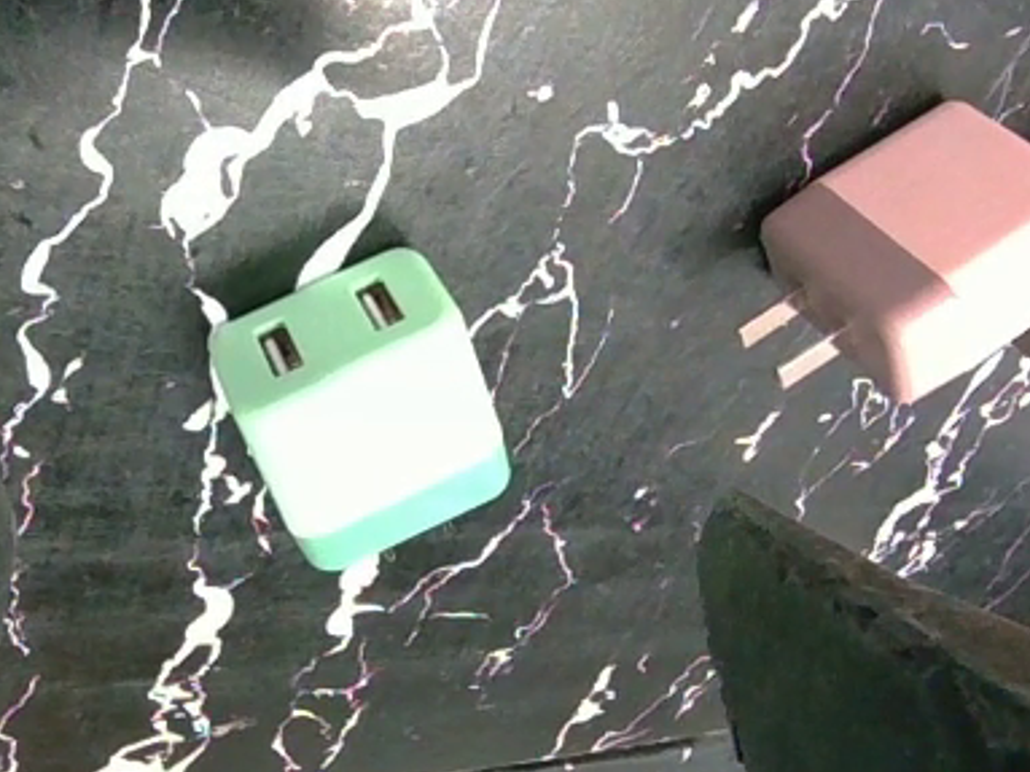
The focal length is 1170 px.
Does the mint USB plug at pixel (x=348, y=377) measure narrower than 1.8 centimetres? Yes or no?
=> no
To place the mint USB plug at pixel (x=348, y=377) at the horizontal centre of the image, should we move it left or right?
=> right
